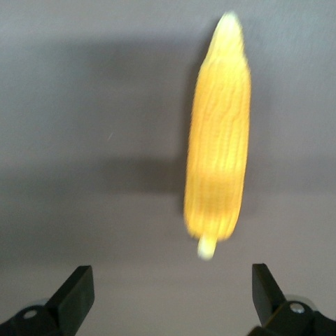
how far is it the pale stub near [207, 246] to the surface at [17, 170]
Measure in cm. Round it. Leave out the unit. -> 20
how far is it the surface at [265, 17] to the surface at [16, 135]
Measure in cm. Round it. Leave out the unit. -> 24
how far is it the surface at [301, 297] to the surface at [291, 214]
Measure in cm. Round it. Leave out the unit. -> 12
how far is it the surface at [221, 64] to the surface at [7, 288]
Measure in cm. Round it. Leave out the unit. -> 37
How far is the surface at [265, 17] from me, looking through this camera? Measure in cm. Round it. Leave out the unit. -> 20
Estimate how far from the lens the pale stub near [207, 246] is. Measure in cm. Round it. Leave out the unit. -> 25
